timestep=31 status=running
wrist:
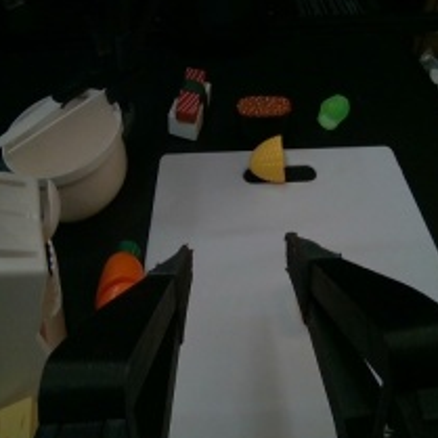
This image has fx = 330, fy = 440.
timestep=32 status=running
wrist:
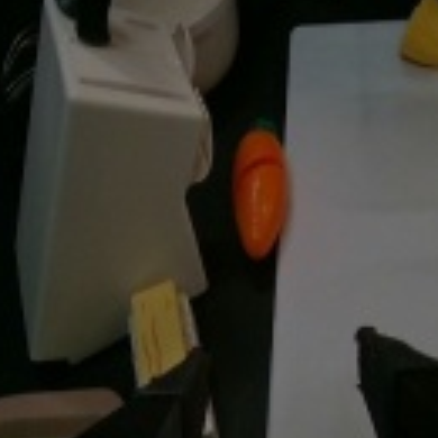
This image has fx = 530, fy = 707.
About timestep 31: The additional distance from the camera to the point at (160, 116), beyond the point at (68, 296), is 122 mm.
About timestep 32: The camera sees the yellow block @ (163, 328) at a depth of 274 mm.
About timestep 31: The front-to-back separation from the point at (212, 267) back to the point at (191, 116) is 77 mm.
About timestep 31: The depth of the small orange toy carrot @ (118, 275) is 247 mm.
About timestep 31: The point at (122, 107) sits 332 mm from the camera.
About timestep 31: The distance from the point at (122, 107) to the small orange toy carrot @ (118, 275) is 145 mm.
